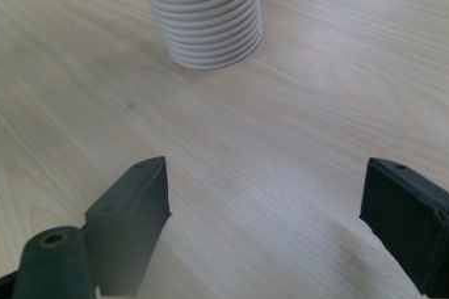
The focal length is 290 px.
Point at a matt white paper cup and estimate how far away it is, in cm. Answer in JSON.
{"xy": [210, 28], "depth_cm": 17.2}
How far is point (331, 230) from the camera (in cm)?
12.5
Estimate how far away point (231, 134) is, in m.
0.16
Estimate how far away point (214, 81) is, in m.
0.19
